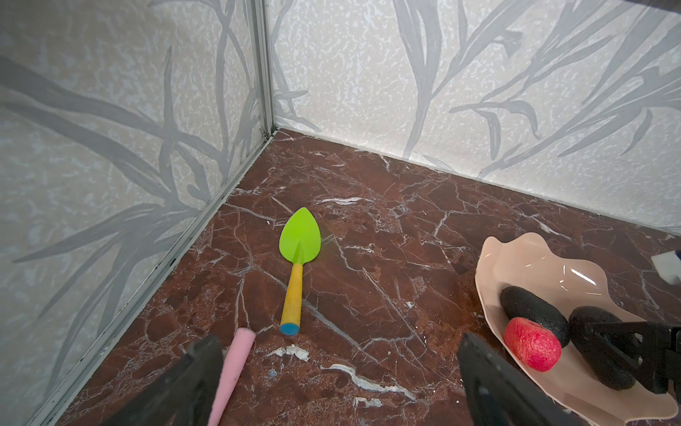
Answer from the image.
L/R of the avocado at (x=521, y=304) w.r.t. gripper: right
the red fruit at (x=533, y=343) sideways distance from gripper (inches; count right as positive): 9.6
remaining stroke from the fingertips to the red fruit at (x=533, y=343) (inches): 5.2
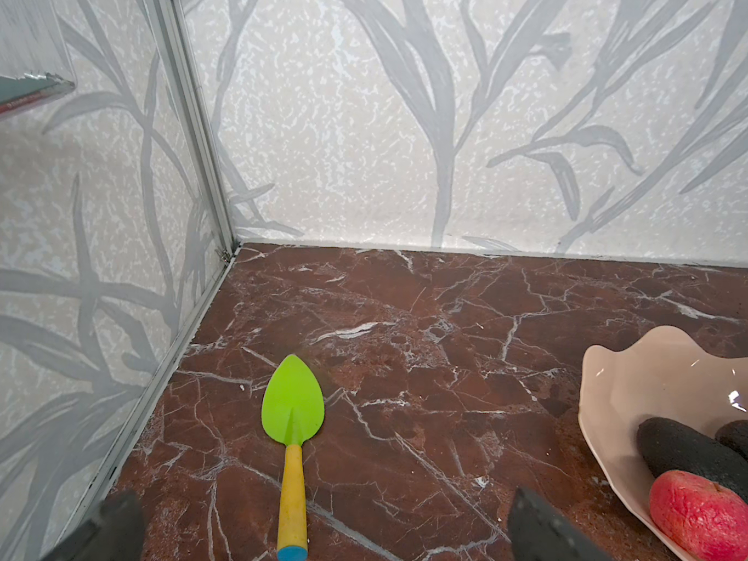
L/R of the avocado at (x=673, y=447) w.r.t. gripper: right
the green spade at (x=292, y=403) sideways distance from gripper (inches; use signs: + is right): -1.3
remaining stroke from the fingertips to the avocado at (x=673, y=447) (inches): 6.8
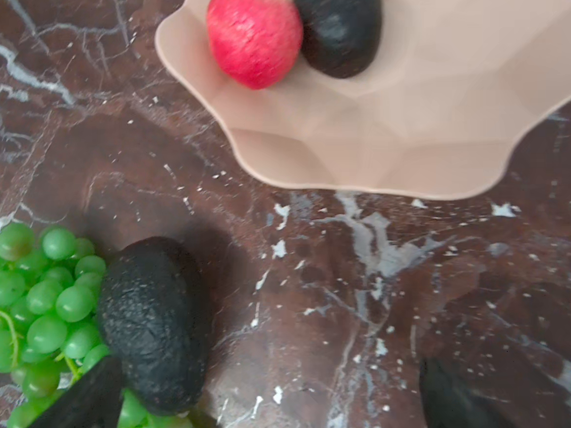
L/R of the avocado at (x=339, y=3) w.r.t. gripper: right
the red fruit at (x=254, y=21) sideways distance from gripper (inches; positive means right): -0.2
remaining stroke from the fingertips to the avocado at (x=339, y=3) (inches): 6.2
